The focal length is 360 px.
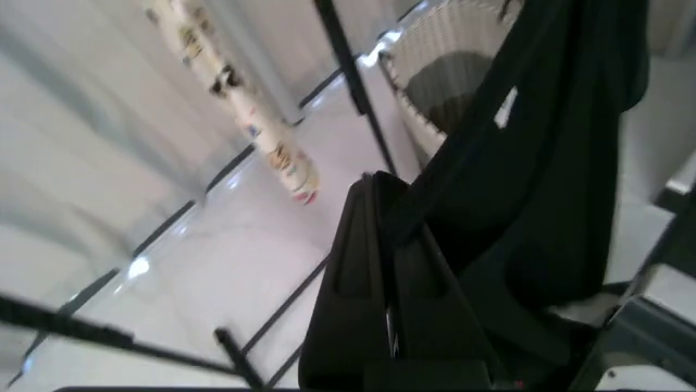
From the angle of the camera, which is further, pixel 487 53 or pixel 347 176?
pixel 347 176

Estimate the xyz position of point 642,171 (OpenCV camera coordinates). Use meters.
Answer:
(0.850, -0.075, 0.994)

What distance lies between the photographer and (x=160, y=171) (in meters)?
1.405

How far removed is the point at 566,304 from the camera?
647 millimetres

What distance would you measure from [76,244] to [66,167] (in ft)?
1.042

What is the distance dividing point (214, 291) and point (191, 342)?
7.05 inches

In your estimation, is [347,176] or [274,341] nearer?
[274,341]

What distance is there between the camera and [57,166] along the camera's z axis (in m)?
1.179

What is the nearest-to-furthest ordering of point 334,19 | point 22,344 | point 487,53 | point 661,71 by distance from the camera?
point 334,19
point 487,53
point 661,71
point 22,344

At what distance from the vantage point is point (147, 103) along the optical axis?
127.1 centimetres

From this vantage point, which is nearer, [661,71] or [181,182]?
[661,71]

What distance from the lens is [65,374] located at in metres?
1.271

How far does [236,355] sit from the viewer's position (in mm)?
1070

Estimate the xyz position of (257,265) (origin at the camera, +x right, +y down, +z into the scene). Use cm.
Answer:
(-31.5, 24.2, 126.2)

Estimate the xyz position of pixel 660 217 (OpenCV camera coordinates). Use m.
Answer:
(0.834, 0.051, 0.918)

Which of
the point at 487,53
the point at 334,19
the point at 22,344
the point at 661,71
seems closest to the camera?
the point at 334,19

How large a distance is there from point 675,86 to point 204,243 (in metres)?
1.713

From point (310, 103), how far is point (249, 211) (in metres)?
0.586

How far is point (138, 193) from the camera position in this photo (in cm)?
140.3

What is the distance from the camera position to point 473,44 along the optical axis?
3.347ft

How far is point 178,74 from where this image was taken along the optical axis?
129.1 cm

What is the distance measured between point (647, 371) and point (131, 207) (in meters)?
1.584

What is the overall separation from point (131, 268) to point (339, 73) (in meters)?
1.257
